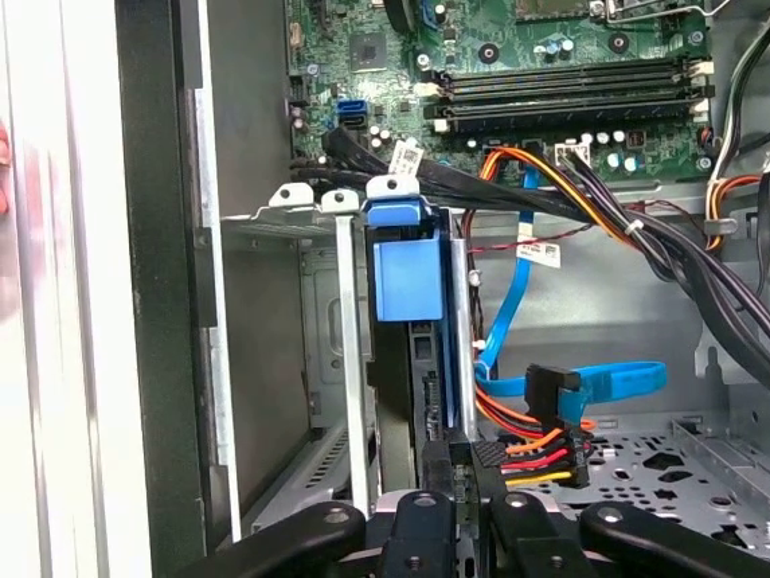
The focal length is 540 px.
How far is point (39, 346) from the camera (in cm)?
35.3
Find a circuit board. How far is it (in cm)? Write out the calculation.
Pixel: (351, 57)
Opposite edges: (290, 57), (703, 57)
Apparent size = 703 − 290 = 413 px
Actual size ≈ 23.9 cm
Distance from the camera = focal length × actual size ÷ apparent size = 540 × 23.9 ÷ 413 = 31.2 cm
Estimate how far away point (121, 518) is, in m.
0.35
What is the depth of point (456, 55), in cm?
31.3
